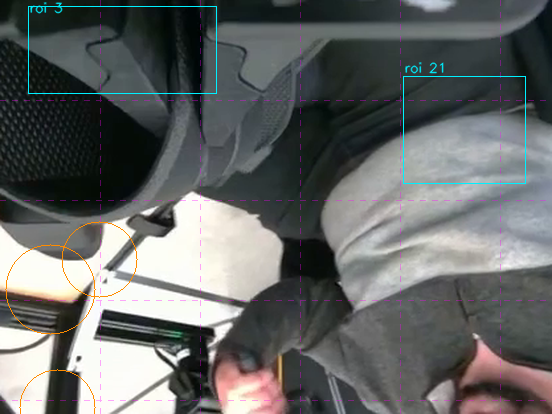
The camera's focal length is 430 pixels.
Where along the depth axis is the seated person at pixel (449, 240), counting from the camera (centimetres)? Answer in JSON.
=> {"result_cm": 64.6}
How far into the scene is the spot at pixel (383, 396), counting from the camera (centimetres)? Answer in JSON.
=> {"result_cm": 76.0}
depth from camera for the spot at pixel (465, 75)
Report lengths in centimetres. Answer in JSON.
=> {"result_cm": 68.9}
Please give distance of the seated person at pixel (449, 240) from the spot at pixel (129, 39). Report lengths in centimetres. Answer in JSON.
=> {"result_cm": 65.0}
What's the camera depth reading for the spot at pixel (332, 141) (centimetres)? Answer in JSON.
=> {"result_cm": 79.1}
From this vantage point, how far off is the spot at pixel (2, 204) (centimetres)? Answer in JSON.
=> {"result_cm": 40.6}
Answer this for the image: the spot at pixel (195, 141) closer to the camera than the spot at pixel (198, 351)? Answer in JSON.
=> {"result": true}
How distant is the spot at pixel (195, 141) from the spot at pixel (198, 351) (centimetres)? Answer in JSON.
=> {"result_cm": 73.1}
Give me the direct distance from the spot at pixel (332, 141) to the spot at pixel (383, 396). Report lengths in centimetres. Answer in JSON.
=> {"result_cm": 45.3}
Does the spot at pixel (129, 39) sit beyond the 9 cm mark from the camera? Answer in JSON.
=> {"result": false}
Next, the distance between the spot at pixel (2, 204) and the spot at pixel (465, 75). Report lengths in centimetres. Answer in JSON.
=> {"result_cm": 66.6}
